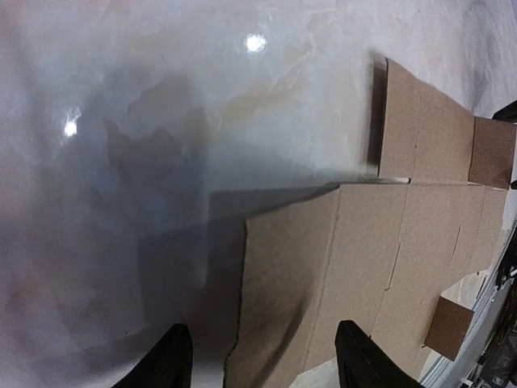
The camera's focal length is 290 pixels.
fingertips → the cardboard located at (365, 254): 7.1 cm.
